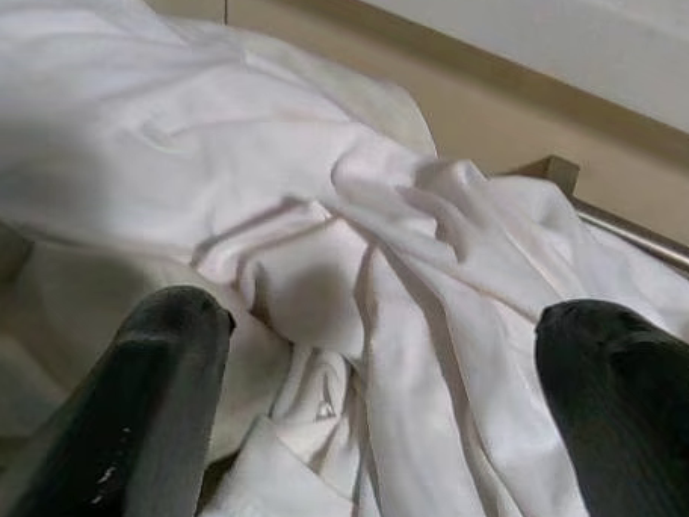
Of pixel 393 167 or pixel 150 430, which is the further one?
pixel 393 167

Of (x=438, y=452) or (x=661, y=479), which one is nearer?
(x=661, y=479)

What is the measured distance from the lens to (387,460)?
0.504 feet

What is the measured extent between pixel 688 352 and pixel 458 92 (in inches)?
9.58

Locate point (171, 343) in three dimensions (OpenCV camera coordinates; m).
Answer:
(-0.023, 0.011, 0.080)

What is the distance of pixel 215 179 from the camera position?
0.624 ft

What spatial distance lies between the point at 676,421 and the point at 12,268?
174mm

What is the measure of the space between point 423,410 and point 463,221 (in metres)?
0.059

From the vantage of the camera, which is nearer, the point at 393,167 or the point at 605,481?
the point at 605,481

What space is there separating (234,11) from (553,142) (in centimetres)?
19.0

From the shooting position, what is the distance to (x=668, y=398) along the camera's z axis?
7.0cm

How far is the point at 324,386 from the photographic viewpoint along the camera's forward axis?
16.4 cm

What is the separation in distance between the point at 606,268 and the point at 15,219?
0.631ft

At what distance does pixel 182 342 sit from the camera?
8.1 cm

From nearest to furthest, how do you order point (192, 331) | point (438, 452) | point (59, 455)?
point (59, 455), point (192, 331), point (438, 452)

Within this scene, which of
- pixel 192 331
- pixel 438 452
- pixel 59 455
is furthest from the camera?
pixel 438 452

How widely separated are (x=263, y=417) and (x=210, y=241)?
0.056 metres

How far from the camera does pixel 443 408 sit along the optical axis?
0.521 feet

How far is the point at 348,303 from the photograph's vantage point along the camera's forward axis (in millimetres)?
173

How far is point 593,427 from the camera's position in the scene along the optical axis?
86 mm

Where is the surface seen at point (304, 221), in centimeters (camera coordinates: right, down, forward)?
(-1.2, -1.1, 18.8)

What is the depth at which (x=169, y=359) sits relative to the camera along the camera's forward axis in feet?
0.252

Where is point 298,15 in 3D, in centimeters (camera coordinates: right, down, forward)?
(-2.5, -12.9, 32.4)
